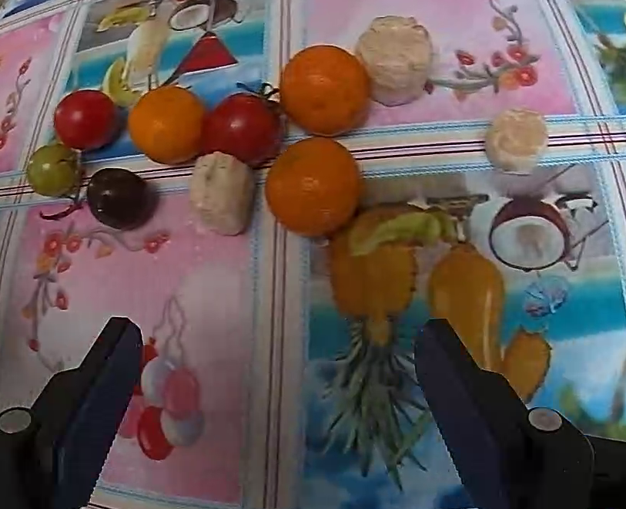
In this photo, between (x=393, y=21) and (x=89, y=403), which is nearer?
(x=89, y=403)

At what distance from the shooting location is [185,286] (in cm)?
18.4

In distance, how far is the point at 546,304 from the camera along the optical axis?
0.521 ft

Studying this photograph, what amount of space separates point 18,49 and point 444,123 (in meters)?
0.28

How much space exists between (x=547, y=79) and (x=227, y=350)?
7.13 inches

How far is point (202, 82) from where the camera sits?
0.22 meters

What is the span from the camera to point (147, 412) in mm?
168

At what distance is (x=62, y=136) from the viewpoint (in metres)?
0.20

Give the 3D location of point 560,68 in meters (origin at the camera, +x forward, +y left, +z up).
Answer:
(0.189, -0.119, 0.083)

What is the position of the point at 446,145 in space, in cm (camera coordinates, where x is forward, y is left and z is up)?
(18.6, -5.6, 4.4)

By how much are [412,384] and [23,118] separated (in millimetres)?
251

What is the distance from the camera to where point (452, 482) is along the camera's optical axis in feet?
0.47

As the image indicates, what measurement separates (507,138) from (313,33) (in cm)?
11.1

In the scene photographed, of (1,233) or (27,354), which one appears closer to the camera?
(27,354)

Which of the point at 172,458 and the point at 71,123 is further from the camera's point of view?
the point at 71,123

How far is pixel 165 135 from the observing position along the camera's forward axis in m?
0.18

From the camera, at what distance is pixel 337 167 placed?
15.9 cm

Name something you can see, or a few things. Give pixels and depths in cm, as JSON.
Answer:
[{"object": "mandarin", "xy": [313, 184], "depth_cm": 15.8}]
